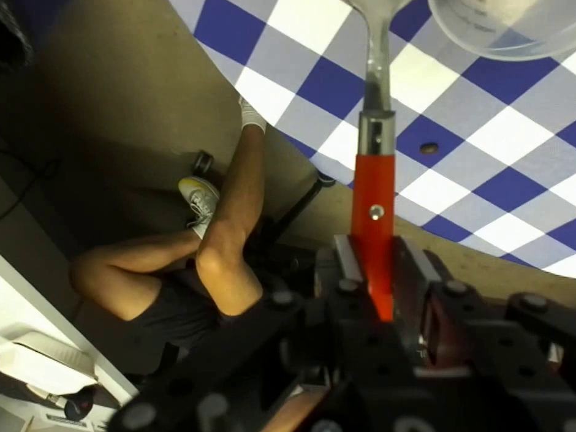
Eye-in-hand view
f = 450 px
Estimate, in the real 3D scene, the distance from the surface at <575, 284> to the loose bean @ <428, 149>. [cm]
130.7
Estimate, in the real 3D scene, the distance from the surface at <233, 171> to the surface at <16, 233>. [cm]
128.2
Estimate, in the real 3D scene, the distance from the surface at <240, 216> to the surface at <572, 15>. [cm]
90.5
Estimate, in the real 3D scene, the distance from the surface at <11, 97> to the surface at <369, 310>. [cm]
178.5
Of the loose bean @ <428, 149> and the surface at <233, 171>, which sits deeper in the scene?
surface at <233, 171>
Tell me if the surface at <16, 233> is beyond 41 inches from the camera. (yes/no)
Yes
